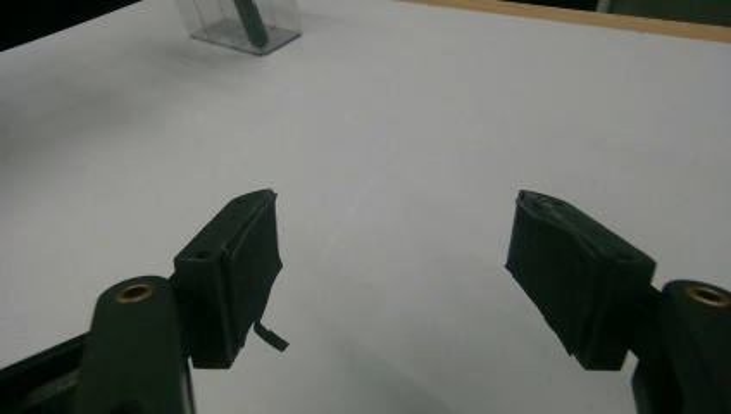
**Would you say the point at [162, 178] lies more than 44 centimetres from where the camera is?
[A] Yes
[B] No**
B

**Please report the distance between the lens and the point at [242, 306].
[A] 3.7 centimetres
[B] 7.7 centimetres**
B

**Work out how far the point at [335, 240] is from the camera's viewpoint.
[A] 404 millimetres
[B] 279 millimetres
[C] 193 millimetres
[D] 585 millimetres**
C

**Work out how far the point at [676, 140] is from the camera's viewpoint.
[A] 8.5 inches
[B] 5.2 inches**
A

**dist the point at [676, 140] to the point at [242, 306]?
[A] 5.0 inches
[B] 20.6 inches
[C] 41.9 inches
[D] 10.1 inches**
D

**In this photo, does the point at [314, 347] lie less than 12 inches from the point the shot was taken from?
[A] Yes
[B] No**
A

